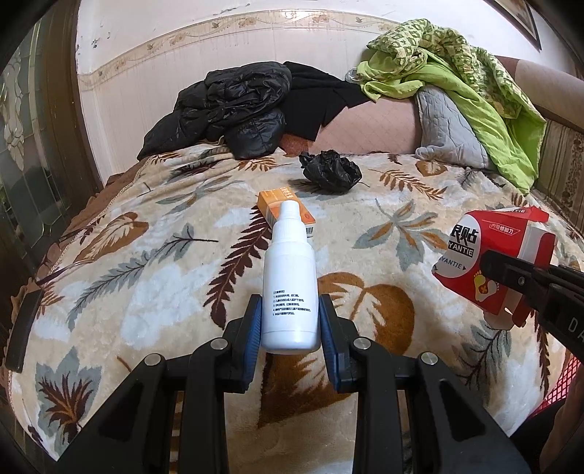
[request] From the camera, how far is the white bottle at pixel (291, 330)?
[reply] Around 9.4 cm
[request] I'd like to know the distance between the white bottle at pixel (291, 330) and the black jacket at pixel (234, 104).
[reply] Around 63.0 cm
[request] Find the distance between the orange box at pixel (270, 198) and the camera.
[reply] Around 31.4 cm
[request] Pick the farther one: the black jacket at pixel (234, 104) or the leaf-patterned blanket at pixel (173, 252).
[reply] The black jacket
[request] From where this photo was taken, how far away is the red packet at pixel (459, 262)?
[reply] Around 13.3 cm
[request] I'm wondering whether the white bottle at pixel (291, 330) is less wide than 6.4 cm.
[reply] Yes
